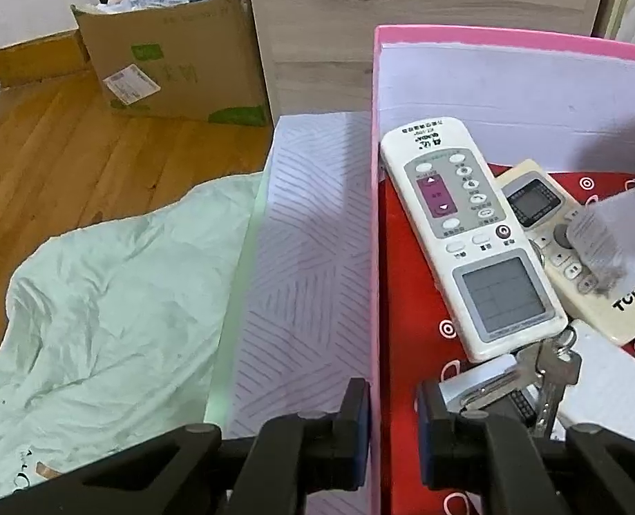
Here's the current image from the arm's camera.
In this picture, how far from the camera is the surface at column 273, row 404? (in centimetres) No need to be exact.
About 24 cm.
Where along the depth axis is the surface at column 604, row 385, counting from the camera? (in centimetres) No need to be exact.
About 21 cm.
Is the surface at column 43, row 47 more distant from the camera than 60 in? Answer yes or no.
No.
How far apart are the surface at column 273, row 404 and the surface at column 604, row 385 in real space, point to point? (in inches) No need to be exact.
About 6 in.
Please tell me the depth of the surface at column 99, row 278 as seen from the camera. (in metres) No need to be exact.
About 0.71 m.
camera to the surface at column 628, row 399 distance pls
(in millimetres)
About 203 mm.
